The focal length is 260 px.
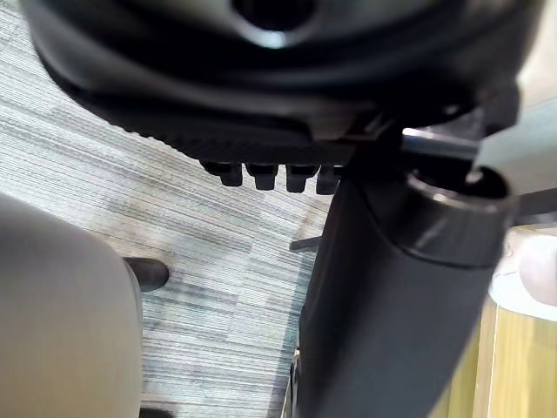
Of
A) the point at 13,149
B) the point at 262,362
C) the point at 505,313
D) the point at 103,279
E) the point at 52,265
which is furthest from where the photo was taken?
the point at 262,362

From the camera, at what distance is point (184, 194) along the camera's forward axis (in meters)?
0.549

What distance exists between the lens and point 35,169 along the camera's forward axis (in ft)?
1.454

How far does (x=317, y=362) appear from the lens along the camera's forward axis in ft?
0.189

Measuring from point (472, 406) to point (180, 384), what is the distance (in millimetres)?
499

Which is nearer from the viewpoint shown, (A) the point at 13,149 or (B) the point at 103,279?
(B) the point at 103,279

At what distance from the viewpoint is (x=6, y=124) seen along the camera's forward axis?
1.403ft

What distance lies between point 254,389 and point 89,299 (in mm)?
568

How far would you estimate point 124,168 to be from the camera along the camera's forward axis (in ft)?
1.656

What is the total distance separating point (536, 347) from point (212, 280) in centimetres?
52.0

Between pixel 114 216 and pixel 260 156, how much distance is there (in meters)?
0.535

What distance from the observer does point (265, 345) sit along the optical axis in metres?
0.599

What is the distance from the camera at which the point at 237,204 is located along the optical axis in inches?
23.59

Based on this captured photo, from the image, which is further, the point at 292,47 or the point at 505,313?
the point at 505,313

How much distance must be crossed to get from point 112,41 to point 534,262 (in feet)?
1.072

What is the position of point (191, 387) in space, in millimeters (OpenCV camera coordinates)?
(-201, 332, 525)

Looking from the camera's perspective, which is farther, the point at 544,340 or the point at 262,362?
the point at 262,362

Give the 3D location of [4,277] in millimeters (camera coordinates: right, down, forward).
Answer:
(-94, 18, 83)

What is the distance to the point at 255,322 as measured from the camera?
593 millimetres

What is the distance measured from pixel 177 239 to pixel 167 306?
0.136 m

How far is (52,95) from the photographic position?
18.16 inches

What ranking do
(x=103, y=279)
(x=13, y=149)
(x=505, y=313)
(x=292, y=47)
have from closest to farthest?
1. (x=292, y=47)
2. (x=103, y=279)
3. (x=505, y=313)
4. (x=13, y=149)

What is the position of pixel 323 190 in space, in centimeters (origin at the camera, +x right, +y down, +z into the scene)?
(1.4, -1.3, 10.7)
